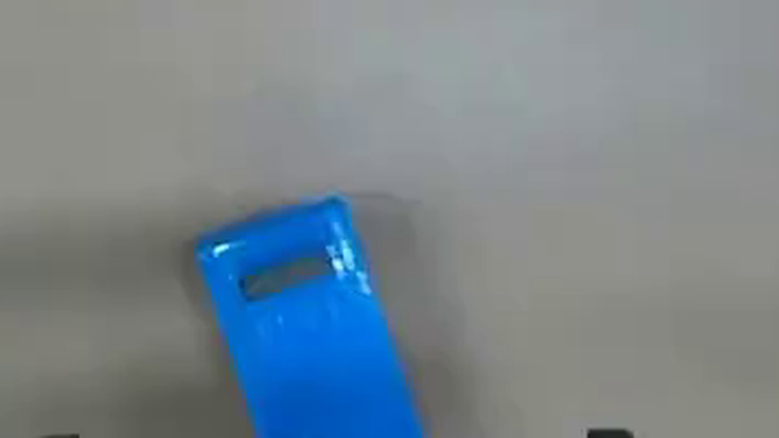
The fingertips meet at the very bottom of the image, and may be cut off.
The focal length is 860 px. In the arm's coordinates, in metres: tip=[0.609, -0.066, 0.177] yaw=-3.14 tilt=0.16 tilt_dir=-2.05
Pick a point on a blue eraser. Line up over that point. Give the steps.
Blue eraser: at (287, 276)
Spot straight below the gripper: (337, 310)
Offset right in the image ~ -0.018 m
Offset up in the image ~ 0.011 m
Image right, in the arm's axes = (cos(yaw), sin(yaw)) = (cos(-3.14), sin(-3.14)) = (-1.000, -0.002)
Image up, in the arm's axes = (-sin(yaw), cos(yaw)) = (0.002, -1.000)
Move = offset right * image right + offset up * image up = -0.018 * (-1.000, -0.002) + 0.011 * (0.002, -1.000) = (0.018, -0.011) m
Target = tip + move = (0.609, -0.066) + (0.018, -0.011) = (0.627, -0.077) m
Length of the move = sqrt(0.018**2 + (-0.011)**2) = 0.021 m
Lined up before the move (within 0.02 m)? 0.021 >= 0.02, so no
